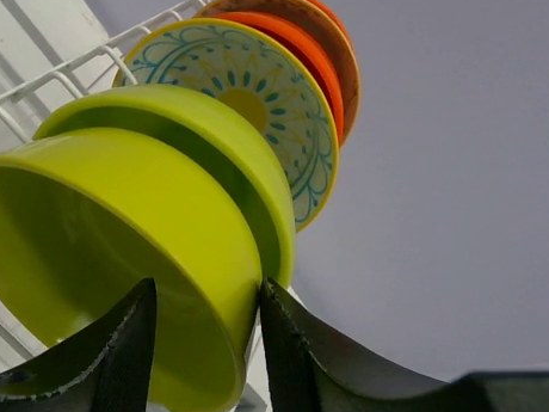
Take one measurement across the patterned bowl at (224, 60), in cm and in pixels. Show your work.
Real size: about 9.9 cm
Edge pixels: (169, 25), (333, 178)
Size in pixels = sqrt((333 - 169)^2 + (178 - 25)^2) = 224 px
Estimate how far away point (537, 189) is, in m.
0.559
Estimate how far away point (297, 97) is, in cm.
21.7
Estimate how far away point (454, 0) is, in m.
0.488
